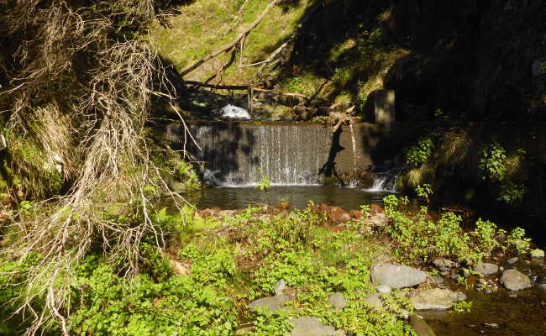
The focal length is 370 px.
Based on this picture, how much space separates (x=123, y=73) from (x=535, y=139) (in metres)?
7.63

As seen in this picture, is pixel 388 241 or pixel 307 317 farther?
pixel 388 241

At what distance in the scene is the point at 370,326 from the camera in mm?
3770

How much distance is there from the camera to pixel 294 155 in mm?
12234

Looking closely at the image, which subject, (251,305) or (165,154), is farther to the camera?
(165,154)

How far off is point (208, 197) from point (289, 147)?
338 centimetres

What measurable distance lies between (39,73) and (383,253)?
17.4ft

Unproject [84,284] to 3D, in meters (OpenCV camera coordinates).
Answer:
(-1.85, 1.14, 3.64)

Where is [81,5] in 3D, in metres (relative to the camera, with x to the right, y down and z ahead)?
(-2.67, -2.27, 5.19)

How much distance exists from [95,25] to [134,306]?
373 cm

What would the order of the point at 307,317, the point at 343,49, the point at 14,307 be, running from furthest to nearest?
the point at 343,49 > the point at 307,317 > the point at 14,307

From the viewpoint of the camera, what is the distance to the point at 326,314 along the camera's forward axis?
3.96m

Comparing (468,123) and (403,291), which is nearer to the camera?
(403,291)

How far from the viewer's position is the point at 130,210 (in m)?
4.91

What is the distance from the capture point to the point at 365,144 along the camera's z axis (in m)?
12.1

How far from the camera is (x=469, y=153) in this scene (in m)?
8.76

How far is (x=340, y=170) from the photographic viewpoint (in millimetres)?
12117

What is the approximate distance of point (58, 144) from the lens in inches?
207

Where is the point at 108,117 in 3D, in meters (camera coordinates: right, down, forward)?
(-1.76, -0.54, 3.98)

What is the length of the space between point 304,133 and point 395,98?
3.68m

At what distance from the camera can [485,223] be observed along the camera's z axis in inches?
244

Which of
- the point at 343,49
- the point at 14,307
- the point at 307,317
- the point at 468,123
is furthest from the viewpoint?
the point at 343,49

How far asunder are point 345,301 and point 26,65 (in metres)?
5.25
